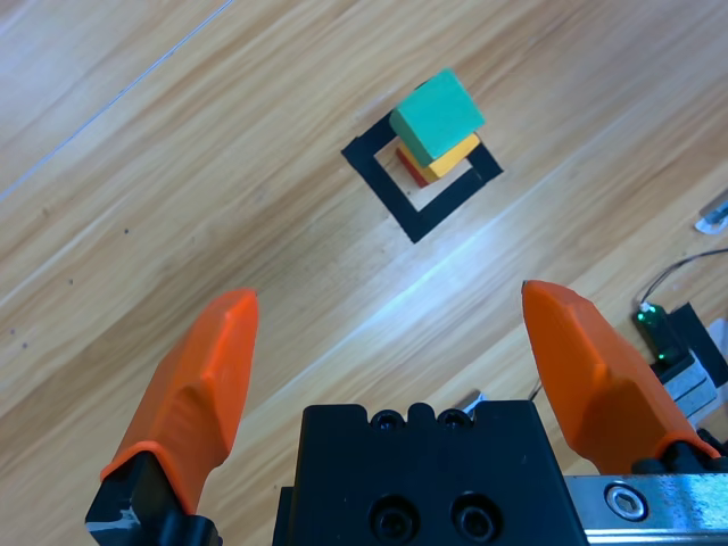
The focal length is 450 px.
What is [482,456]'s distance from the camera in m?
0.071

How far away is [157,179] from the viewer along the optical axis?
385 millimetres

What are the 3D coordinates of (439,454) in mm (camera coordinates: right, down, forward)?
(12, 29, 72)

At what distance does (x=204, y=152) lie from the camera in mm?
384

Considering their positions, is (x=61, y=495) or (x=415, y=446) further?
(x=61, y=495)

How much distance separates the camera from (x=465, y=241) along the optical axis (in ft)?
1.310

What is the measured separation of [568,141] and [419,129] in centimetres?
19.5

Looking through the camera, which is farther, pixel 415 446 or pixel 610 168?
pixel 610 168

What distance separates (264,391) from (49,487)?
0.719ft

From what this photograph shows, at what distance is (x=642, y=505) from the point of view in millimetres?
69

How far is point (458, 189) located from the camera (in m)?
0.394

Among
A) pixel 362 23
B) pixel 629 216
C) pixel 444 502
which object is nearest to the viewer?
pixel 444 502

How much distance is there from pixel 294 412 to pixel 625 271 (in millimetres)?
329

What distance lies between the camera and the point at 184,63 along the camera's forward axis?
37.6 centimetres

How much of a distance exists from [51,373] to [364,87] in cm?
37.7

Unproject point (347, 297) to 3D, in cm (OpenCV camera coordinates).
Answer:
(-1.4, 1.9, 40.1)

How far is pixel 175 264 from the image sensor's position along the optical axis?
39.3 centimetres

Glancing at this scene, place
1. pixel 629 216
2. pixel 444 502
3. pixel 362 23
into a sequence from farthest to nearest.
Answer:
1. pixel 629 216
2. pixel 362 23
3. pixel 444 502

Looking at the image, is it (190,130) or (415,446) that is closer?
(415,446)

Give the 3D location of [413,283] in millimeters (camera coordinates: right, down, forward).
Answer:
(45, 7, 401)

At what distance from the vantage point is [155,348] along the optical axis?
399mm

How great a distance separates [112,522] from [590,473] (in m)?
0.461

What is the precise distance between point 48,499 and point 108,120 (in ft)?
1.148
